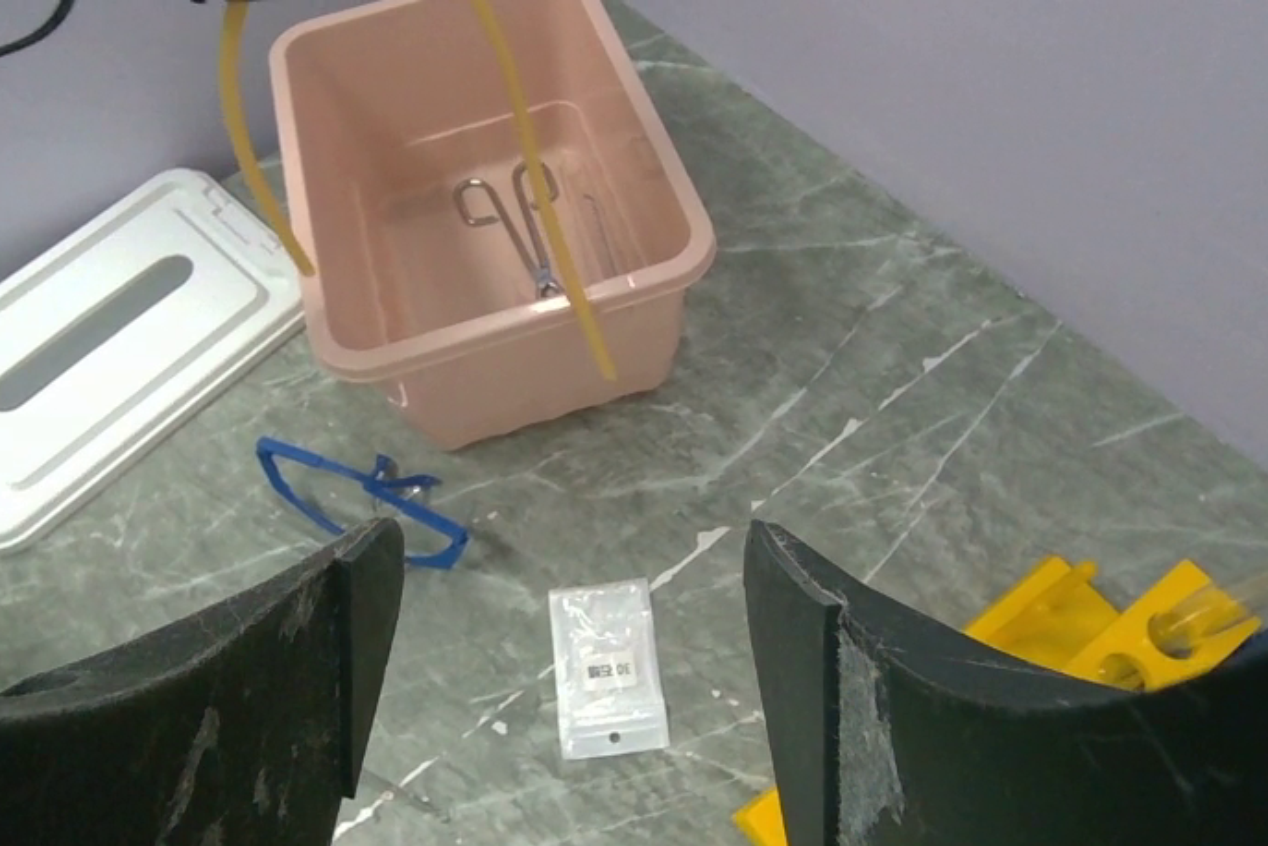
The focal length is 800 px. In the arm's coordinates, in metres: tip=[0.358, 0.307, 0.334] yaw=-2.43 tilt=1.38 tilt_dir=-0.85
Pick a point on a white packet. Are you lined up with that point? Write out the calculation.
White packet: pixel (613, 721)
Going straight down, the gripper lands at: (635, 769)
Gap right in the picture ≈ -0.012 m
Gap up in the picture ≈ 0.025 m
Picture right, in the arm's axes = (cos(yaw), sin(yaw)) = (cos(-2.43), sin(-2.43)) = (-0.757, -0.653)
Picture up, in the arm's axes = (-sin(yaw), cos(yaw)) = (0.653, -0.757)
Move = gap right * picture right + gap up * picture up = -0.012 * (-0.757, -0.653) + 0.025 * (0.653, -0.757) = (0.025, -0.011) m
New position = tip + move = (0.358, 0.307) + (0.025, -0.011) = (0.383, 0.296) m
Distance to move = sqrt(0.025^2 + (-0.011)^2) = 0.027 m
Lined up (within 0.02 m)? 0.027 >= 0.02, so no
